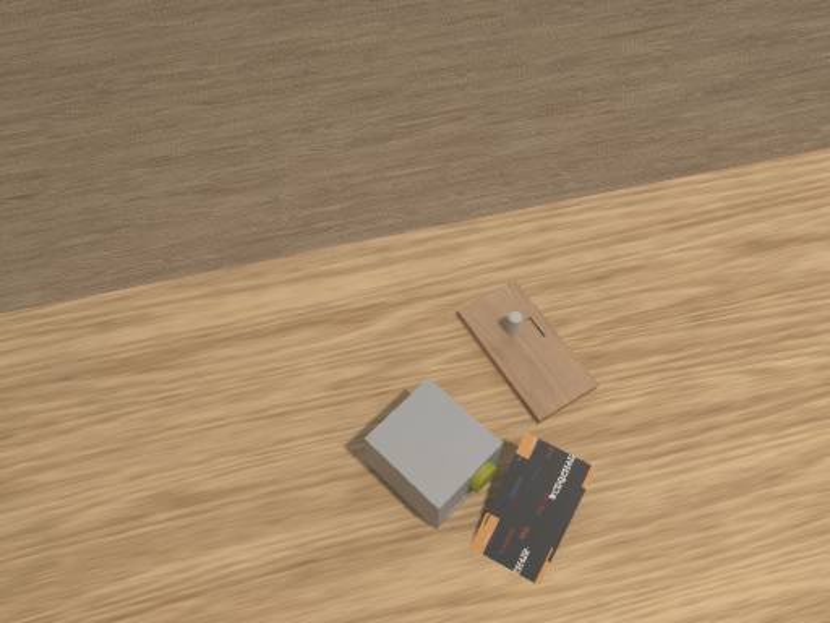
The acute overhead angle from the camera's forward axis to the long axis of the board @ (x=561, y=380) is 32°.
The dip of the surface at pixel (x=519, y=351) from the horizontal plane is 0°.
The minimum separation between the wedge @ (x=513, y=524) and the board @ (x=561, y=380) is 1.1 inches.
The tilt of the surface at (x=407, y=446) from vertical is 90°.
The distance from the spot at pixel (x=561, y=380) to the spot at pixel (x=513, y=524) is 4.9 inches.
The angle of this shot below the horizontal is 60°.
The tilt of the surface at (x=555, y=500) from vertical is 63°.
